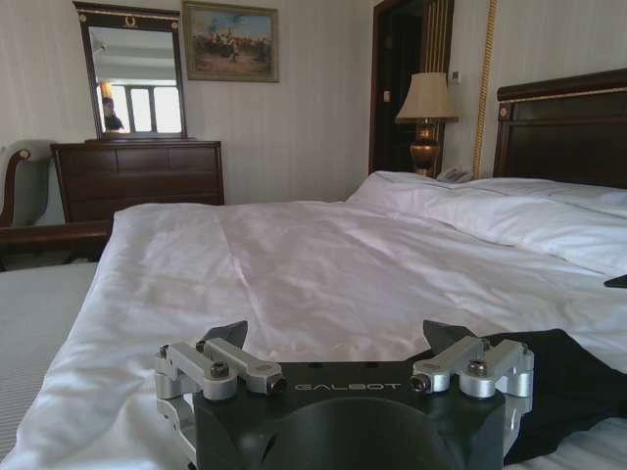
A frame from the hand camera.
Estimate how far the shirt at x=573, y=376 lies from pixel x=370, y=31 in the physical scene. (Unit: feet) Format: JSON
Answer: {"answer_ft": 12.8}
Which one is closer up, pixel x=532, y=223 or the shirt at x=573, y=376? Format: JSON
Answer: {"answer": "shirt at x=573, y=376"}
Find the depth of pixel x=120, y=110. (Unit: feet) Format: JSON
Answer: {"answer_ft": 10.2}
Estimate the distance between the camera and pixel x=324, y=138. (Unit: feet) Format: JSON
Answer: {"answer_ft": 12.5}
Depth ordering question: pixel x=222, y=20 in front of pixel x=358, y=109 relative to the camera? Format: JSON
Answer: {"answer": true}
Along the viewing direction, how far away is pixel x=178, y=210? (Unit: feet) Format: JSON
Answer: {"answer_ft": 4.9}
Please report the distance between the lens and pixel x=370, y=31. (Unit: feet) Format: JSON
Answer: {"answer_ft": 12.2}
